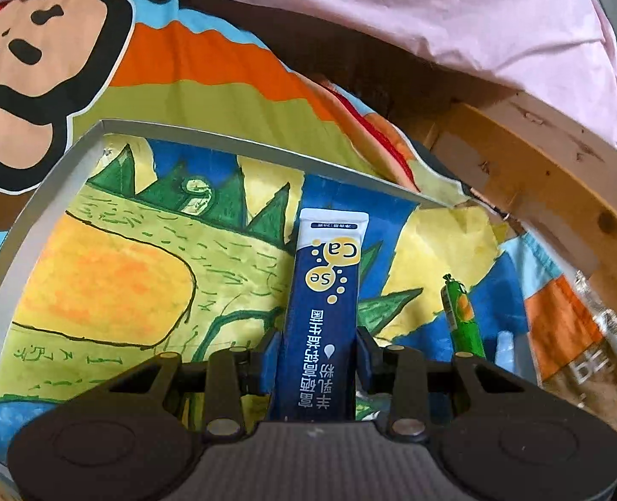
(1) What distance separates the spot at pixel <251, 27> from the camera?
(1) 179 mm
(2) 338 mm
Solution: 2
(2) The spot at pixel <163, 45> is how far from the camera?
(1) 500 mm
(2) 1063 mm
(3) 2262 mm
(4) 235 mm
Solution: 4
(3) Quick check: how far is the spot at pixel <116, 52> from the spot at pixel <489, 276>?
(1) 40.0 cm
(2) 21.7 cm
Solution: 1
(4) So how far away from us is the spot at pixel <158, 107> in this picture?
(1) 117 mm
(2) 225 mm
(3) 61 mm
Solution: 2
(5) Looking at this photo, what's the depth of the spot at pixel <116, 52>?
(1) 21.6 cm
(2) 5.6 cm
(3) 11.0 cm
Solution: 1
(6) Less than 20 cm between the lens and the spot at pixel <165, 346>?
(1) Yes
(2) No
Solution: 1
